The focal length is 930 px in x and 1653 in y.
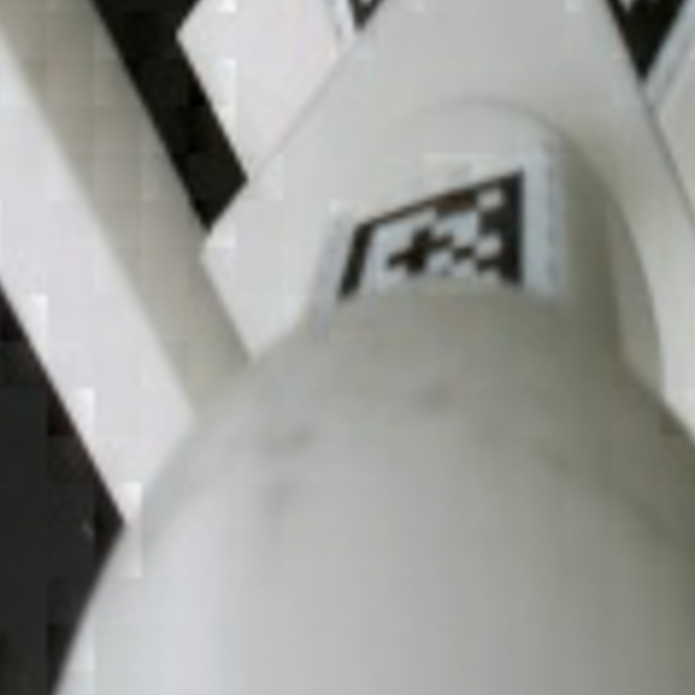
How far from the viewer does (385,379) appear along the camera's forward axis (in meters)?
0.060

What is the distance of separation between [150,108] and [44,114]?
0.120 feet

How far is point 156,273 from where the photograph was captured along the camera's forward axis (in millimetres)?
169

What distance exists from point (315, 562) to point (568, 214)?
55mm

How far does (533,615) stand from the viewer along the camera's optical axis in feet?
0.169

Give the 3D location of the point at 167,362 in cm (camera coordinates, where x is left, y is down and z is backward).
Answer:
(3.2, 0.1, -16.5)

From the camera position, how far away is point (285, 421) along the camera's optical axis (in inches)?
2.38

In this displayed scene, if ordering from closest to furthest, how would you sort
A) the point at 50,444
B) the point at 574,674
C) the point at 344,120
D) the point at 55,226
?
the point at 574,674 → the point at 344,120 → the point at 55,226 → the point at 50,444

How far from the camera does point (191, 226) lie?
0.181m

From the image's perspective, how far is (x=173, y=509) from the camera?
0.063 meters

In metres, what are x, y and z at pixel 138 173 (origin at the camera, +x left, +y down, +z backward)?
(0.039, -0.018, -0.174)

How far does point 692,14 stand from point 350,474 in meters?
0.127

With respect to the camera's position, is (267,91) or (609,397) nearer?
(609,397)

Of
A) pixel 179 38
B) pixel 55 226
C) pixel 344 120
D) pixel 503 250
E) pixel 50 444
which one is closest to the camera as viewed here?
pixel 503 250

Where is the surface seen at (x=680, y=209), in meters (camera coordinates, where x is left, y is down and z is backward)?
(-0.044, -0.010, -0.120)

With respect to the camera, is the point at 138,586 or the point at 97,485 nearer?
the point at 138,586

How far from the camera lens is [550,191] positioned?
0.103m

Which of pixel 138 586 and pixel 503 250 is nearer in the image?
pixel 138 586

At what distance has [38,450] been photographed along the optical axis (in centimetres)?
21.9

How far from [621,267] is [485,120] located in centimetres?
1.9

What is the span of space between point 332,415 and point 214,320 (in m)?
0.121

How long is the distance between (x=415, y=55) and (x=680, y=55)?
0.211ft

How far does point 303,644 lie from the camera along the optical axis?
5.3 cm
